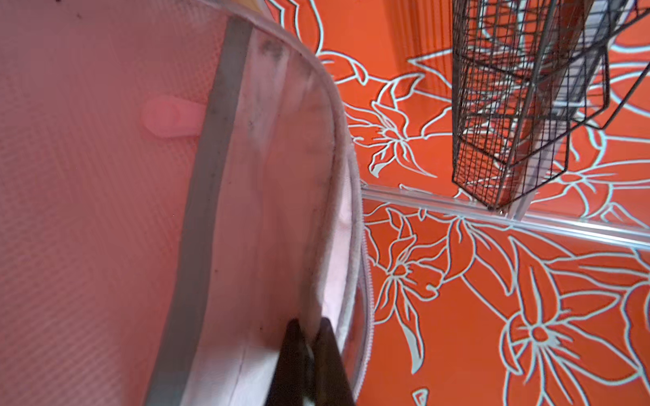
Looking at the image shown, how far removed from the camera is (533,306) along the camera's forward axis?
649mm

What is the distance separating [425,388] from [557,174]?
0.500 metres

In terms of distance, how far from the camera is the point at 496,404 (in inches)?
24.09

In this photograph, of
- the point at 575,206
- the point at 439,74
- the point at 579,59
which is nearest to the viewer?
the point at 579,59

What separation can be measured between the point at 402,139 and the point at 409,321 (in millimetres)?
427

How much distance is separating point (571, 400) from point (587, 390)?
3.4 centimetres

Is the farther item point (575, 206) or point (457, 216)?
point (457, 216)

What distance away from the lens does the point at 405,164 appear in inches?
27.57

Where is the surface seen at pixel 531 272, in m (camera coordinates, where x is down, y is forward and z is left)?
(0.146, 0.672, -0.472)

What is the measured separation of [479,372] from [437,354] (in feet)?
0.269

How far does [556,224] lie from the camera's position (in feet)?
2.227

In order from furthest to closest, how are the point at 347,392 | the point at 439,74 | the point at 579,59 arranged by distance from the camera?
the point at 439,74, the point at 579,59, the point at 347,392

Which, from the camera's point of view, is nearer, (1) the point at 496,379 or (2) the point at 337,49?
(2) the point at 337,49

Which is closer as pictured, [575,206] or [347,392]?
[347,392]

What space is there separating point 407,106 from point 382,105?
0.155 feet

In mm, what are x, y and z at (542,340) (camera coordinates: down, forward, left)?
(266, 624, -450)

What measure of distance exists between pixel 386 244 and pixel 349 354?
72.1 cm

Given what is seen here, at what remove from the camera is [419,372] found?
2.225 feet

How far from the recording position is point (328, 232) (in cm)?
9.5

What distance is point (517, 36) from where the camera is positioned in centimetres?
32.5

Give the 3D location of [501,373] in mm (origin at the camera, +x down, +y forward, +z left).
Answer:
(332, 627, -366)

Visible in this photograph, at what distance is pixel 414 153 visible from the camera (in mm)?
639

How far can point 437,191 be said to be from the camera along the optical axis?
30.23 inches
